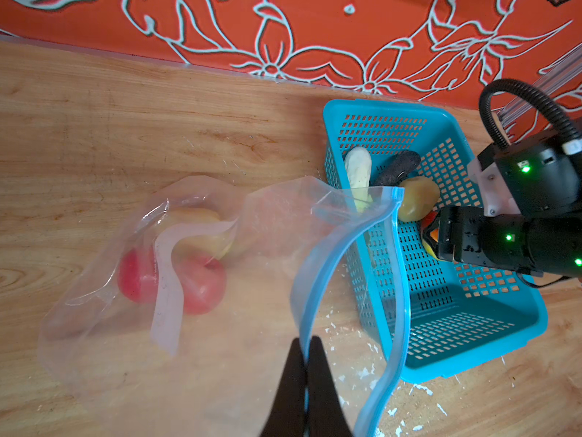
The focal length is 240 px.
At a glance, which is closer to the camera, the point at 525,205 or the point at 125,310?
the point at 525,205

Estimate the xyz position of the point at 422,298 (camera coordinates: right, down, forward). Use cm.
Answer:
(21.7, 12.2, 39.7)

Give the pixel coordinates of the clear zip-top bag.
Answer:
(214, 332)

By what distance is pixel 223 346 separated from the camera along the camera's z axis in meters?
0.316

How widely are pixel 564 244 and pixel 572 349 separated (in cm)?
43.2

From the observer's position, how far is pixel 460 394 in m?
0.360

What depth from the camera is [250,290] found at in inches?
13.61

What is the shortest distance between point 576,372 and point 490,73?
60.6 centimetres

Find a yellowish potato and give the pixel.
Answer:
(195, 226)

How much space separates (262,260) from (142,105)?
0.304 metres

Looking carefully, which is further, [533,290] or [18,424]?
[533,290]

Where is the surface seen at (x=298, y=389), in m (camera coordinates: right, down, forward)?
(0.002, 0.045, 0.070)

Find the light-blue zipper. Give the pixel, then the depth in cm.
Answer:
[330, 264], 9.9 cm

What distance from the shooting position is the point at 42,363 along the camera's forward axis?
10.81 inches

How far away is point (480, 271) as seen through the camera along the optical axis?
1.278 ft

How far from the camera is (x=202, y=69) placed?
1.511ft

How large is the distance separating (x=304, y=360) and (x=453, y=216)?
302 millimetres

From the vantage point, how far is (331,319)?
1.171ft

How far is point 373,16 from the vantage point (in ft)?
1.400
